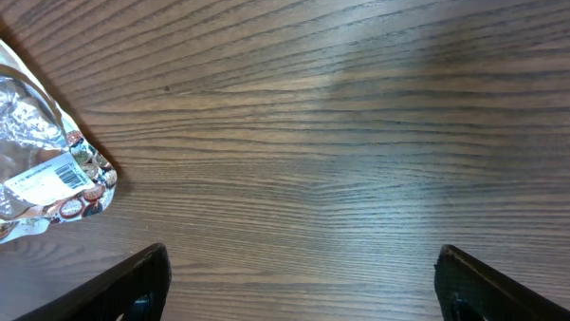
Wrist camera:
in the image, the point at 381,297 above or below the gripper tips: below
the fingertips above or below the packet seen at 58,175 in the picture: below
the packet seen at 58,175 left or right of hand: left
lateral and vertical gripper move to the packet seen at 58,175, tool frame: 21.1cm left, then 5.9cm down
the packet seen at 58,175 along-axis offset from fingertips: 15.7cm
